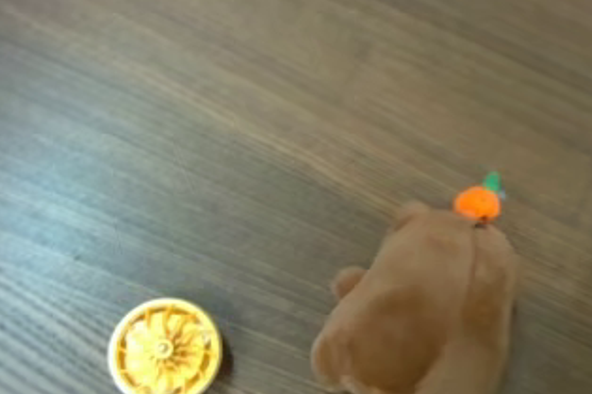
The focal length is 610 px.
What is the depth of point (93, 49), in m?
0.347
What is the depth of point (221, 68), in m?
0.360
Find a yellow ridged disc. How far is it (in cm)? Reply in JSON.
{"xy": [163, 347], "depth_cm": 28.4}
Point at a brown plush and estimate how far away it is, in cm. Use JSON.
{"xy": [411, 347], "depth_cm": 25.2}
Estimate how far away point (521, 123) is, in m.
0.393
